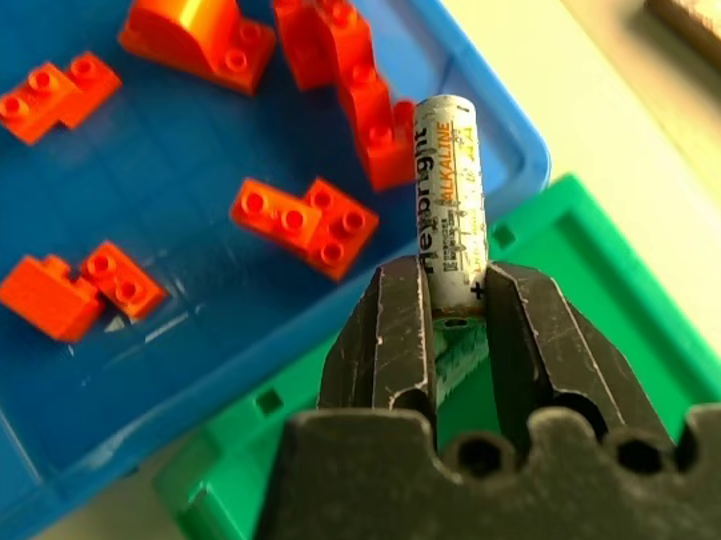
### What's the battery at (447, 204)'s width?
0.6in

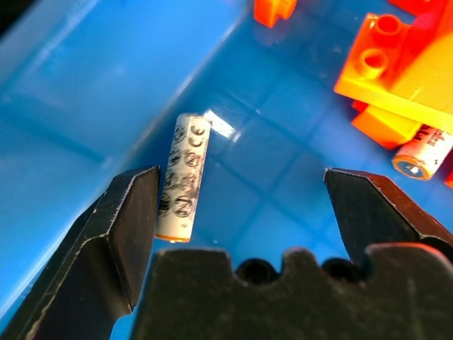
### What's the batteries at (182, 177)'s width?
0.5in

